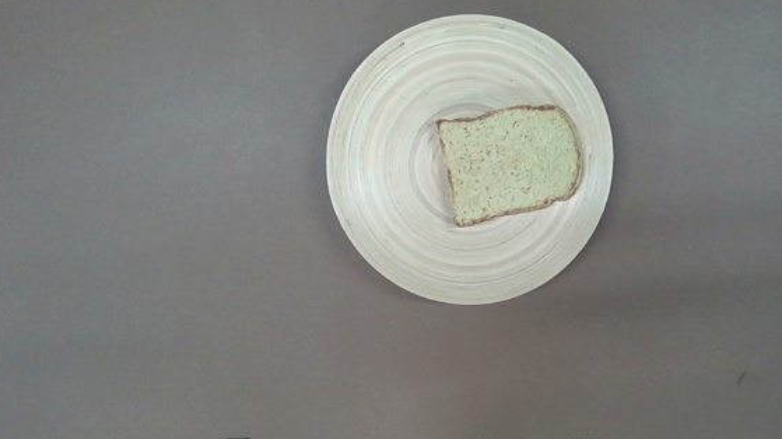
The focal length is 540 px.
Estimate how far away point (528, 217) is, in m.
0.599
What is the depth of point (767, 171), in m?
0.607
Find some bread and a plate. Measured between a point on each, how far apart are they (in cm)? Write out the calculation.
Bread: at (515, 157), depth ≈ 57.7 cm
Plate: at (452, 66), depth ≈ 57.0 cm
Offset across the image ≈ 11.6 cm
Depth offset = 57.7 - 57.0 = 0.7 cm
Distance = sqrt(offset across the image^2 + depth offset^2) = sqrt(11.6^2 + 0.7^2) = 11.6 cm
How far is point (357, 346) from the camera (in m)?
0.652
